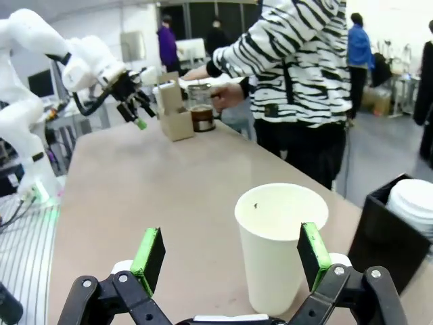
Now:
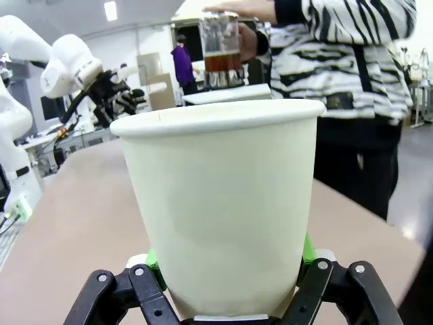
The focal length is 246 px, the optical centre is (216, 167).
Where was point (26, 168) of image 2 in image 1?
[41, 153]
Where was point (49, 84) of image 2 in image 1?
[73, 80]
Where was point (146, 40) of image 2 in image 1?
[130, 18]
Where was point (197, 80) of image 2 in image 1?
[180, 59]
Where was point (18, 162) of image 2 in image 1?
[34, 148]
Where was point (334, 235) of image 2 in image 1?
hidden
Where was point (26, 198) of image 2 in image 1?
[42, 181]
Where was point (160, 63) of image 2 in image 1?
[143, 41]
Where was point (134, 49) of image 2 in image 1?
[119, 26]
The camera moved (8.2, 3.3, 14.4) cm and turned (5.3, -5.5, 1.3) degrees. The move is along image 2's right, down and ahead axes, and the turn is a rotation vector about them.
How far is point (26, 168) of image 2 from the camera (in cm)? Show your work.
Match in image 1: (41, 153)
Lens distortion: too large to triangulate
Depth: about 68.2 cm
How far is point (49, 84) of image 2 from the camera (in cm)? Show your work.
Match in image 1: (73, 80)
Lens distortion: too large to triangulate
Depth: about 52.9 cm
